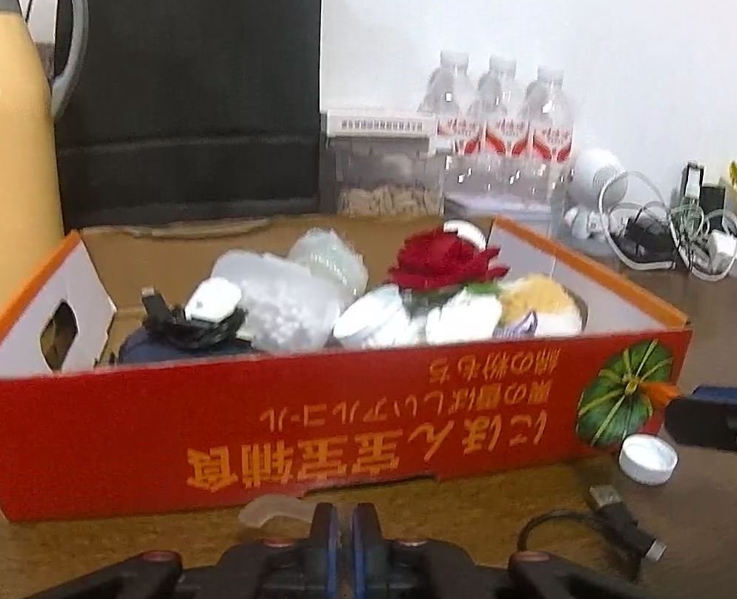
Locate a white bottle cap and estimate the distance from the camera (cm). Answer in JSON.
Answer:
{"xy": [648, 458], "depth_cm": 24.1}

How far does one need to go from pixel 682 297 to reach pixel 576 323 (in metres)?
0.33

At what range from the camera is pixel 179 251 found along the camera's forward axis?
39.1cm

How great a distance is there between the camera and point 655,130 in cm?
71.4

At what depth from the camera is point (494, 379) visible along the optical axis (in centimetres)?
21.8

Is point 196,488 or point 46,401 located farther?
point 196,488

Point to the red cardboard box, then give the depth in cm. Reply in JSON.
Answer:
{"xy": [276, 427], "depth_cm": 19.9}

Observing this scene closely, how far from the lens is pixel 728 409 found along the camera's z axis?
0.511ft

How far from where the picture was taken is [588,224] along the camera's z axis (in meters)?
0.68

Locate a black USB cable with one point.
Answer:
(609, 523)

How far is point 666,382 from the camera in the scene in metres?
0.25

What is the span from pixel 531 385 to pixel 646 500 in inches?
3.32

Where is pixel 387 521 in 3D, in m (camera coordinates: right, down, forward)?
(0.008, 0.089, 0.209)

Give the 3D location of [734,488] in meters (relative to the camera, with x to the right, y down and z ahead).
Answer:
(0.196, 0.091, 0.234)

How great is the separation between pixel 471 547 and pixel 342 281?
8.00 inches

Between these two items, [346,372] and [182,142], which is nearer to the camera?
[346,372]

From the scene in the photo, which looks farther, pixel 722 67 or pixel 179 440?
pixel 722 67

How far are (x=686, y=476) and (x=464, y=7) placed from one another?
575mm

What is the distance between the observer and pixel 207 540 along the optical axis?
0.19 meters

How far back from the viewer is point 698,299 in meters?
0.54
